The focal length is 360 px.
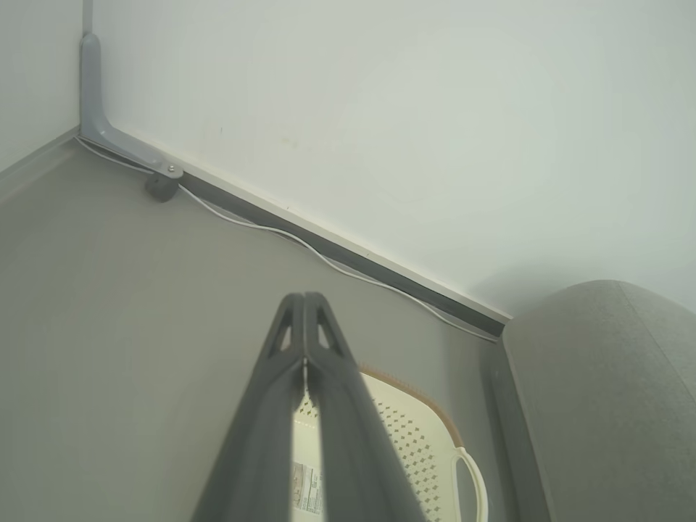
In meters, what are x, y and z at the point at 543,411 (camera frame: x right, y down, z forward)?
(0.331, 0.255, 0.614)

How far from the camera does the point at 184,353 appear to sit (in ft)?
1.766

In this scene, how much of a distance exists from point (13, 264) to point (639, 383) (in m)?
0.948

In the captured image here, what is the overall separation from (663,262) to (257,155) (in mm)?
891

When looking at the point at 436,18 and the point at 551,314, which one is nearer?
the point at 436,18

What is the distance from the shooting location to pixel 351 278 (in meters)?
0.861

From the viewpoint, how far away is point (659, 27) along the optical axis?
20.99 inches

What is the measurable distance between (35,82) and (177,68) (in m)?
0.230

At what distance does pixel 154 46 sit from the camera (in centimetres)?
60.7

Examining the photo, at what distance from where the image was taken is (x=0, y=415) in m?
0.369

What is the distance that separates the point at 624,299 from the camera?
62.6cm

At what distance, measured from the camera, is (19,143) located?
1.711 ft

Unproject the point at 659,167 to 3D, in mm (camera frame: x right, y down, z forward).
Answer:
(552, -166, 664)

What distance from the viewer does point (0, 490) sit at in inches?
12.76

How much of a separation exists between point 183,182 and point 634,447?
905 mm

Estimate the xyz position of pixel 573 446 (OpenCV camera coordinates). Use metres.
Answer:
(0.339, 0.278, 0.540)

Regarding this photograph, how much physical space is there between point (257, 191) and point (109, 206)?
0.301 meters

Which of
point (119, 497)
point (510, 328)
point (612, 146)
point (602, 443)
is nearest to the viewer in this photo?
point (119, 497)

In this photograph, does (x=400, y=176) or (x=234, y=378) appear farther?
(x=400, y=176)

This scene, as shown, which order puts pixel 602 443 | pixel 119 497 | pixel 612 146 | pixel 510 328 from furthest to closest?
pixel 510 328, pixel 612 146, pixel 602 443, pixel 119 497

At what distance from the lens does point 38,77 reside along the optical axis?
19.86 inches

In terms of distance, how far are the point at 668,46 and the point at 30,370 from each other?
1.016 meters

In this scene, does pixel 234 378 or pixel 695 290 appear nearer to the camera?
pixel 234 378
